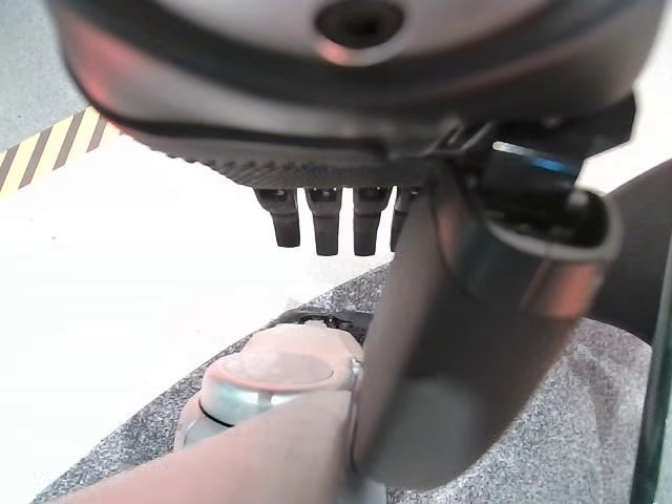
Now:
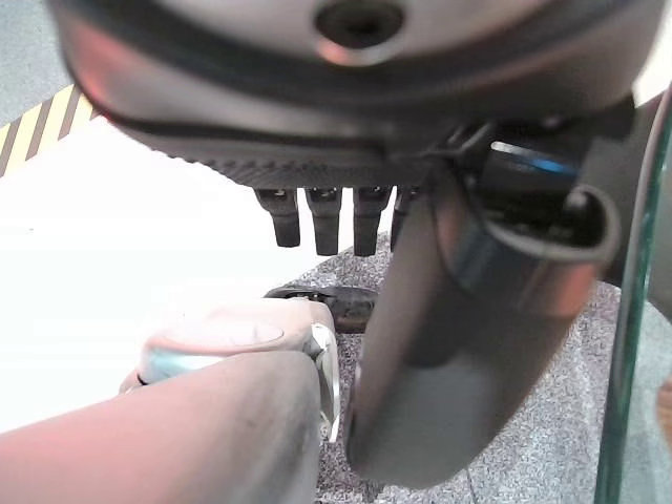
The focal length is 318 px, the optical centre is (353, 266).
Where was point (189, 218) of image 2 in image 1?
[208, 236]
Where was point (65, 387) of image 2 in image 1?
[72, 398]
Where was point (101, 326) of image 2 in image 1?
[113, 337]
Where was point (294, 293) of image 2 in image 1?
[307, 317]
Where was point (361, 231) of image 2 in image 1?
on the gripper
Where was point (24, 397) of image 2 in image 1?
[30, 405]
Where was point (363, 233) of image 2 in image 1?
on the gripper
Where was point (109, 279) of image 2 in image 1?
[125, 292]
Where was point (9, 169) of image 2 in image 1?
[36, 177]
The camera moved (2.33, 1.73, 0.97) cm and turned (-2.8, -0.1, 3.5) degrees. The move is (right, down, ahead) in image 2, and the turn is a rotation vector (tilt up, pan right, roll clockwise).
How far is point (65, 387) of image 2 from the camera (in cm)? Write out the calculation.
Same point in image 1: (72, 398)
Lens distortion: small
With the camera's turn undone = (72, 398) rotated by (2.8, 0.1, -3.5) degrees = (87, 396)
Disparity in x = 87 − 65 = 22 px
Pixels from centre = 87 − 353 = -266 px
Depth = (focal length × move right − pixels from centre × move ahead) / disparity = (318 × 2.33 − (-266) × 0.97) / 22 = (740.94 − (-258.02)) / 22 = 998.96 / 22 = 45.4 cm
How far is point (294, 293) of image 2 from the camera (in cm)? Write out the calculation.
Same point in image 1: (307, 317)
Lens distortion: small
With the camera's turn undone = (307, 317) rotated by (2.8, 0.1, -3.5) degrees = (311, 304)
Disparity in x = 311 − 294 = 17 px
Pixels from centre = 311 − 353 = -42 px
Depth = (focal length × move right − pixels from centre × move ahead) / disparity = (318 × 2.33 − (-42) × 0.97) / 17 = (740.94 − (-40.74)) / 17 = 781.68 / 17 = 46.0 cm
